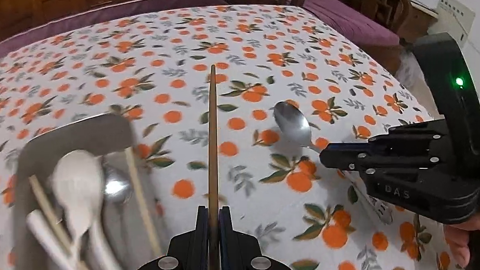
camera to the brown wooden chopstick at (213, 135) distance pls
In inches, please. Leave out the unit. 6.4
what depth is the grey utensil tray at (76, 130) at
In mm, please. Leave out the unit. 220
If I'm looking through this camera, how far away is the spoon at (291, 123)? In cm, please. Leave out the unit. 23.1
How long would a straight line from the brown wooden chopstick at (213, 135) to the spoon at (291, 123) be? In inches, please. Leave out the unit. 4.1
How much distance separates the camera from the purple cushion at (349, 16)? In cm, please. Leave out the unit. 90.8
